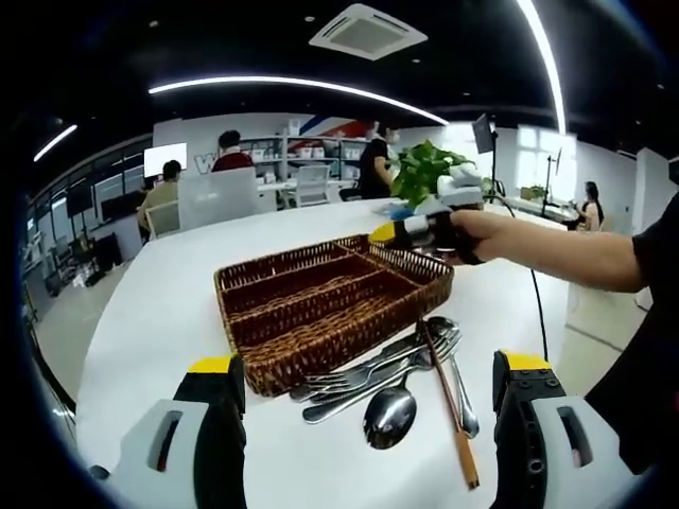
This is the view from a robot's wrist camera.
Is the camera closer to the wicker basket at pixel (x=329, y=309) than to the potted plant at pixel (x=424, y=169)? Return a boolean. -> True
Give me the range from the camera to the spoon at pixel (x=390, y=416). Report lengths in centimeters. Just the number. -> 16.6
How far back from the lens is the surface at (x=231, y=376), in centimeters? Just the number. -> 8.0
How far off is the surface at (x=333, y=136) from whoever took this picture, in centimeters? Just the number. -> 439.4
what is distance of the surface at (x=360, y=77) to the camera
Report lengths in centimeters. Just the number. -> 289.9
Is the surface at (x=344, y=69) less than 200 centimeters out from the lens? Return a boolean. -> False
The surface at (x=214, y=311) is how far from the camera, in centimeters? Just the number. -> 31.6
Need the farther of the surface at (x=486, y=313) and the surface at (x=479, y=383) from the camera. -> surface at (x=486, y=313)
